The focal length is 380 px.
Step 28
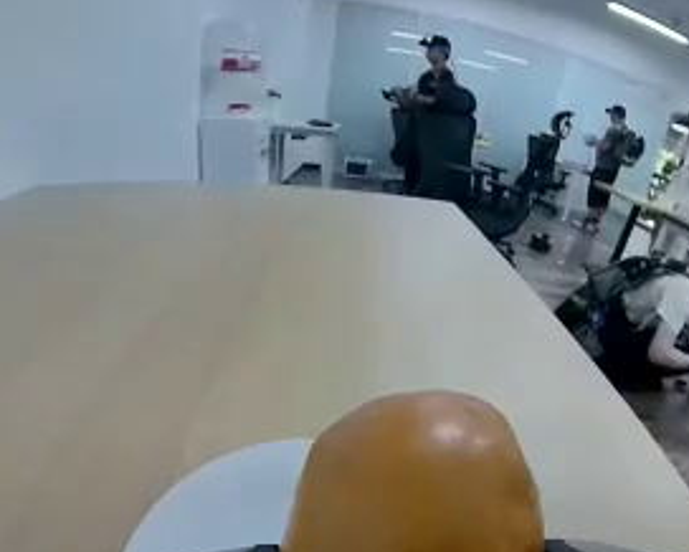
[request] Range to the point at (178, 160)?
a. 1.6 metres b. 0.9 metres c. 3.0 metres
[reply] a
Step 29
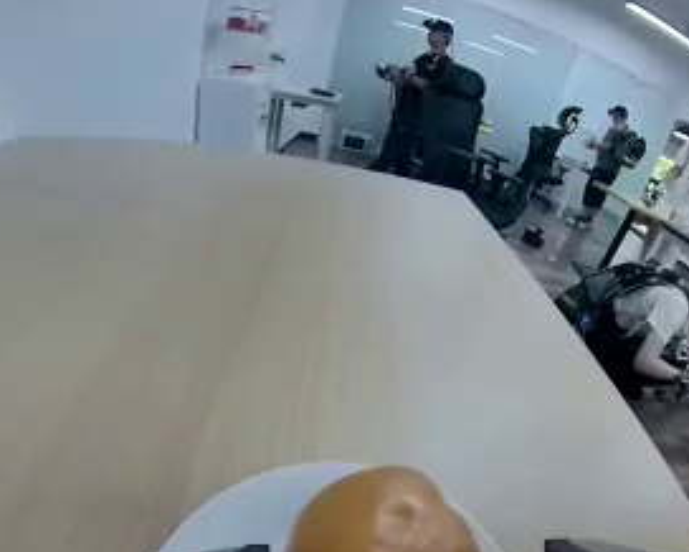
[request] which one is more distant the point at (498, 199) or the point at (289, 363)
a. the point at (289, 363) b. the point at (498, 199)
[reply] b
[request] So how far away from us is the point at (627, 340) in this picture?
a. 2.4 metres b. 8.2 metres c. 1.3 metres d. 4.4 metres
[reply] c
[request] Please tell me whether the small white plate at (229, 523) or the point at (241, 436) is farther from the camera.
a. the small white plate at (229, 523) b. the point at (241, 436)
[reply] b
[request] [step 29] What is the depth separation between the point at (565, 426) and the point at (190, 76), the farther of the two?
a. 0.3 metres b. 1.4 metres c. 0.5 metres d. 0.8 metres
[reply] b
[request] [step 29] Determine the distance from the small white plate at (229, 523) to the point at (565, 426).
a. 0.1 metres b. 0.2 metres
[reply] b
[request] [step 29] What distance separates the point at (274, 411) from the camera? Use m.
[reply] 0.2 metres
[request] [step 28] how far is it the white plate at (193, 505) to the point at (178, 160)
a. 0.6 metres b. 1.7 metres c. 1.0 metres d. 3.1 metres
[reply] b
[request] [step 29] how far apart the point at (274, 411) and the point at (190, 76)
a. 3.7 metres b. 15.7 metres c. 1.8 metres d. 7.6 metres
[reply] c
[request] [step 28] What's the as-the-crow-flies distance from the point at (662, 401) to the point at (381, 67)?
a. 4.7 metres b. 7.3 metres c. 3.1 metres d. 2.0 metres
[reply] a
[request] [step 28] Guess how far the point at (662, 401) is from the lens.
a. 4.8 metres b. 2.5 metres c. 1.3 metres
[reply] c
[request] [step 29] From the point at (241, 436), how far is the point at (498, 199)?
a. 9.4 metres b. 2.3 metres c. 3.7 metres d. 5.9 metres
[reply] b
